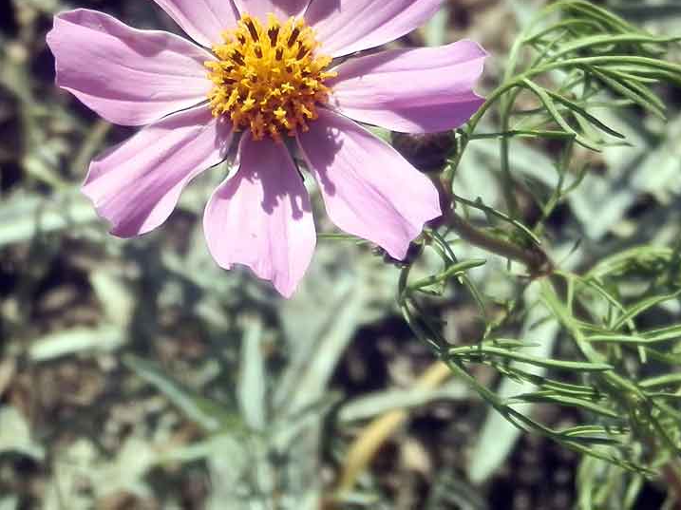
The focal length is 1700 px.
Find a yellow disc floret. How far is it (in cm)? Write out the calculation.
Location: (269, 76)
Edges: (236, 130), (302, 18)
Apparent size = √((302 - 236)² + (130 - 18)²) = 130 px
True size ≈ 2.0 cm
Distance from the camera = focal length · true size / apparent size = 1700 · 2.0 / 130 = 26.2 cm
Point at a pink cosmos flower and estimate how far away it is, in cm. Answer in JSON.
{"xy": [267, 62], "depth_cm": 26.3}
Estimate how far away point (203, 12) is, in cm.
26.8
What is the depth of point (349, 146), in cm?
26.2
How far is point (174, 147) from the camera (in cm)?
26.0
